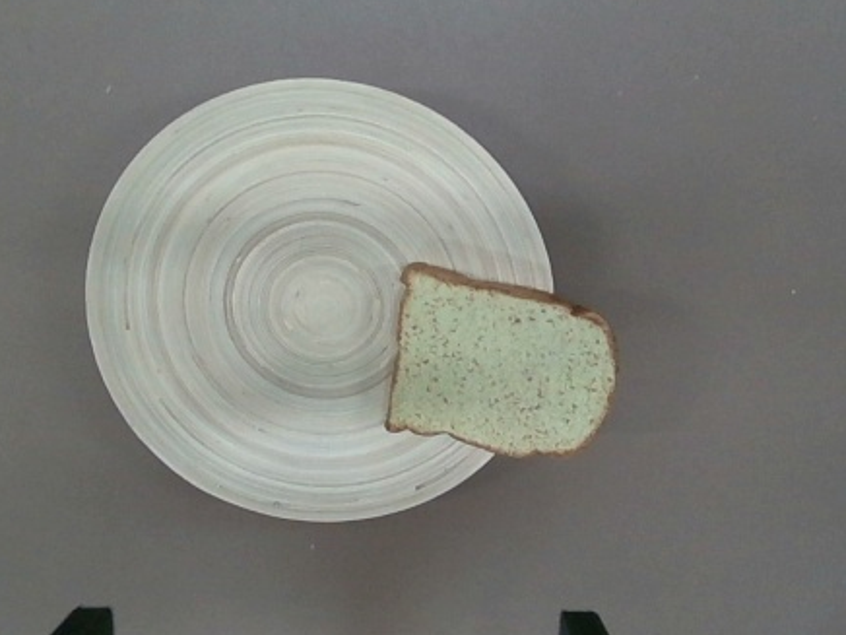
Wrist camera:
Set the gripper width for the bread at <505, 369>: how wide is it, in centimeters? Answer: My estimate is 13.9 centimeters.
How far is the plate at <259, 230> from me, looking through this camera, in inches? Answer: It's about 19.4 inches away.
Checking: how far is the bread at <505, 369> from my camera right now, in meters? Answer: The camera is 0.484 meters from the bread at <505, 369>.
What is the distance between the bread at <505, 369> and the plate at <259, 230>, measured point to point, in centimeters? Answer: 18.4 centimeters
